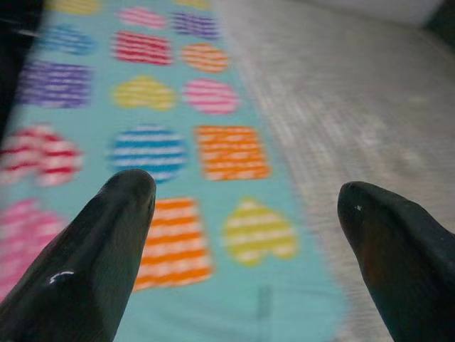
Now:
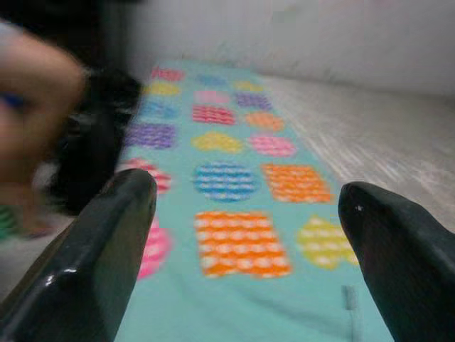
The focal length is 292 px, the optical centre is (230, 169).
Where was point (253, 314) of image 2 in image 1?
[163, 334]
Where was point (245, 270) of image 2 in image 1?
[160, 279]
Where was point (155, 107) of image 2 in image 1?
[65, 36]
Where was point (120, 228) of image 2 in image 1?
on the gripper
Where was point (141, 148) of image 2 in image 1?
[42, 107]
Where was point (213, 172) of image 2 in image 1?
[135, 142]
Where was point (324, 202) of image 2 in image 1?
[258, 178]
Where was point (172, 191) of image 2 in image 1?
[80, 173]
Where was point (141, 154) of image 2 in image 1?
[42, 117]
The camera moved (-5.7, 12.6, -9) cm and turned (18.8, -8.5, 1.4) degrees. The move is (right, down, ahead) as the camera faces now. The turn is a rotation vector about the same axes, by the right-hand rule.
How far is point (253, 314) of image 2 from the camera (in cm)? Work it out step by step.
Same point in image 1: (163, 334)
Lens distortion: small
With the camera's turn undone = (163, 334) rotated by (-18.8, 8.5, -1.4) degrees = (201, 490)
Disparity in y = 490 - 314 = 176 px
Pixels from centre = 490 - 169 = 321 px
Depth = (focal length * move down - pixels from centre * move ahead) / disparity = (292 * 12.6 - 321 * (-9)) / 176 = (3679.2 - (-2889)) / 176 = 6568.2 / 176 = 37.3 cm
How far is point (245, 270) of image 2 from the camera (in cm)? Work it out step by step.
Same point in image 1: (160, 279)
Lens distortion: small
With the camera's turn undone = (160, 279) rotated by (-18.8, 8.5, -1.4) degrees = (200, 406)
Disparity in y = 406 - 270 = 136 px
Pixels from centre = 406 - 169 = 237 px
Depth = (focal length * move down - pixels from centre * move ahead) / disparity = (292 * 12.6 - 237 * (-9)) / 136 = (3679.2 - (-2133)) / 136 = 5812.2 / 136 = 42.7 cm
